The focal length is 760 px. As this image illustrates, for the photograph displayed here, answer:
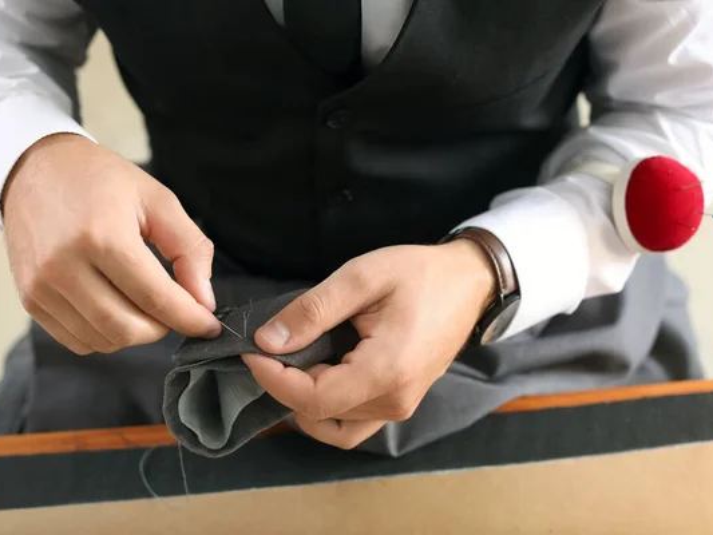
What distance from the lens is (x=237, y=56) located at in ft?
1.85

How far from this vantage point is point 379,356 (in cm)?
48

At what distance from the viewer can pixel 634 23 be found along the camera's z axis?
0.59m

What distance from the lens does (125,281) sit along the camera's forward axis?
1.44 feet

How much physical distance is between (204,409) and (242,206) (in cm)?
24

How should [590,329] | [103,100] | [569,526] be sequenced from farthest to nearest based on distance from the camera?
1. [103,100]
2. [590,329]
3. [569,526]

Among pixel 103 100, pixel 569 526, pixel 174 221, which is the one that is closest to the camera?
pixel 174 221

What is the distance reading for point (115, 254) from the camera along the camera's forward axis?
43 cm

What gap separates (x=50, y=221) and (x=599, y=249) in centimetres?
41

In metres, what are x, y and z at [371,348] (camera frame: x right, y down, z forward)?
(0.01, 0.05, 0.49)

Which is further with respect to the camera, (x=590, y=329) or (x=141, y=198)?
(x=590, y=329)

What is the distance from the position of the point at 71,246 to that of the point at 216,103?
0.22 m

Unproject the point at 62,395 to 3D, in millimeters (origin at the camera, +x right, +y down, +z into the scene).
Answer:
(-258, 112, 660)

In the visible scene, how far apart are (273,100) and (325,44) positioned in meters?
0.06

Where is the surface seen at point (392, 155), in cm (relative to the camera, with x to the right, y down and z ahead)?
(3, -9, 64)

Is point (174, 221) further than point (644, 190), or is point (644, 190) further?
point (644, 190)

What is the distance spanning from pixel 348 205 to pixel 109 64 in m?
0.90

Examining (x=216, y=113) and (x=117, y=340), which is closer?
(x=117, y=340)

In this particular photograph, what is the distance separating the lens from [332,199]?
25.7 inches

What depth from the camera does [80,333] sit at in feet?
1.61

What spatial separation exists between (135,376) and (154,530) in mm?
147

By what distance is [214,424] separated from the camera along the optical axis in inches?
20.3

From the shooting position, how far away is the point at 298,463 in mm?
593
